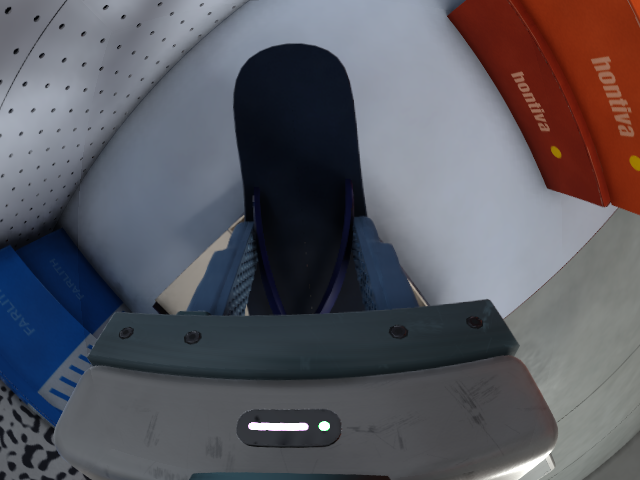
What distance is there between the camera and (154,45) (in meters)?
0.226

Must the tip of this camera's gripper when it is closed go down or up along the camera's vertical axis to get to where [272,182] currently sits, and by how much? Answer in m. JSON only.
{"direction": "up", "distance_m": 0.028}

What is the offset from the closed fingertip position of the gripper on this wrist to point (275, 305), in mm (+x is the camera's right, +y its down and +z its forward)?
(-14, 35, -12)

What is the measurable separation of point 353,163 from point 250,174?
0.179 ft

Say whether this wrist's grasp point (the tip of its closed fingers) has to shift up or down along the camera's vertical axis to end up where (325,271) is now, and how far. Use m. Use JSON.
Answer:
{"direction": "down", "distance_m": 0.021}

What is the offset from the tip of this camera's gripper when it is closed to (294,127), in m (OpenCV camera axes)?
(-0.005, -0.056, -0.012)

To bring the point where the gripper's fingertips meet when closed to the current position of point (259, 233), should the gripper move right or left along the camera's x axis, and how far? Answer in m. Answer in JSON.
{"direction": "left", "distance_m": 0.021}

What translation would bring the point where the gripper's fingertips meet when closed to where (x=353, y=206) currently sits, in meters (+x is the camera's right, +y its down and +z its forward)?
(0.025, -0.015, -0.008)

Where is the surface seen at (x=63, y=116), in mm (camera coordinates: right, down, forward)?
(-234, -113, 197)

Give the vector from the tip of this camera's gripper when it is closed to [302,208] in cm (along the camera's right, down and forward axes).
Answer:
(-0.1, -1.5, 0.2)

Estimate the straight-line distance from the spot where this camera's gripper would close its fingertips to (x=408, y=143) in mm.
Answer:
219

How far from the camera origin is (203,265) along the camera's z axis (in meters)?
0.274

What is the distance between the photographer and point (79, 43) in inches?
5.67

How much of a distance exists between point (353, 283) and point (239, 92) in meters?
0.125

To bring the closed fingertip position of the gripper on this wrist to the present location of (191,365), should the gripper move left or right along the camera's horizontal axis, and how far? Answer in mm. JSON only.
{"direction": "left", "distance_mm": 21}

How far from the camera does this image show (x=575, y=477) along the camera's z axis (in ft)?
3.516

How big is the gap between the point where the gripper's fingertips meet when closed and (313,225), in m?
0.009

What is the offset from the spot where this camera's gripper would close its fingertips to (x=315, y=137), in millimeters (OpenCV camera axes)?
(6, -51, -10)

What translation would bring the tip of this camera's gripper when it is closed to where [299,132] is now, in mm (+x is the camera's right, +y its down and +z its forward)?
(-2, -53, -11)

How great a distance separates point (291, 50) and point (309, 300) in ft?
0.466
